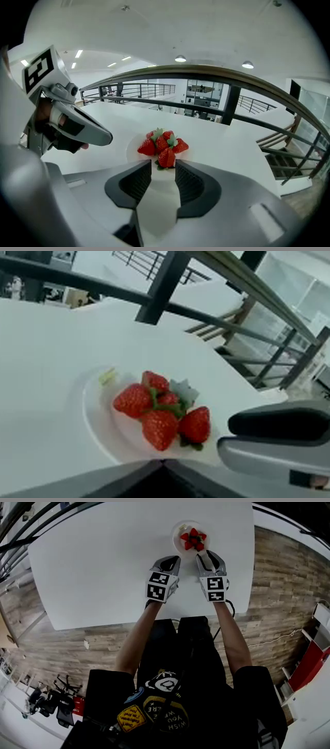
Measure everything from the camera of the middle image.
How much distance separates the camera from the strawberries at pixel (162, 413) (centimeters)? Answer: 18.0
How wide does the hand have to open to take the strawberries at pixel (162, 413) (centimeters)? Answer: 2.9
